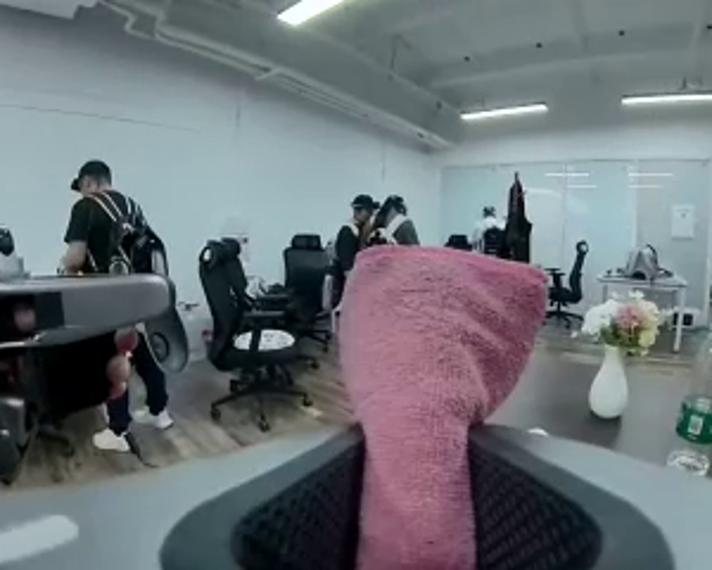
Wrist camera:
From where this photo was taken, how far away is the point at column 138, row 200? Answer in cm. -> That's 285 centimeters.
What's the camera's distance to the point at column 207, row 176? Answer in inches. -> I'd say 129 inches.
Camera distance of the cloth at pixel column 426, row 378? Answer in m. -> Depth: 0.10 meters.
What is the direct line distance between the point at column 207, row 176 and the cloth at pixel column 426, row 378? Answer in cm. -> Approximately 364 centimeters.
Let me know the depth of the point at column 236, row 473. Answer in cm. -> 7 centimeters or so.
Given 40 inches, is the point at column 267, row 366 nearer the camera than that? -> no
